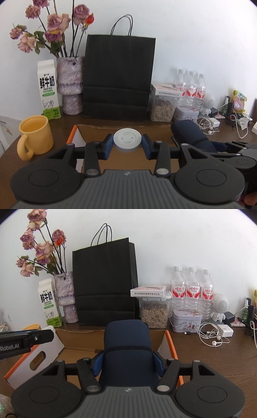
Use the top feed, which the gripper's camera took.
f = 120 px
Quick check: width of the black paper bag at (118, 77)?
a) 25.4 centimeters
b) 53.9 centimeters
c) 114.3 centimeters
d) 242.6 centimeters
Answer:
a) 25.4 centimeters
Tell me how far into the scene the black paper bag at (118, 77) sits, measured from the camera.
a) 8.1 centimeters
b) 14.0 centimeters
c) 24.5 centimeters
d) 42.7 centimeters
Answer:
d) 42.7 centimeters
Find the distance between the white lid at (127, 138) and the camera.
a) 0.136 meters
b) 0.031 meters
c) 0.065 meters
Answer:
a) 0.136 meters
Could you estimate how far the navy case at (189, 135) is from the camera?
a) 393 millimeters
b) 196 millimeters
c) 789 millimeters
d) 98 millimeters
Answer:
b) 196 millimeters
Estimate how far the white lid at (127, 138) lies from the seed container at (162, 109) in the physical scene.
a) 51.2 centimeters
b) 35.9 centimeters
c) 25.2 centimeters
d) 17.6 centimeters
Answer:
b) 35.9 centimeters
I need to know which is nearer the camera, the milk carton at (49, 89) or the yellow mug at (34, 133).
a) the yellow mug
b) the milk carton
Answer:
a) the yellow mug
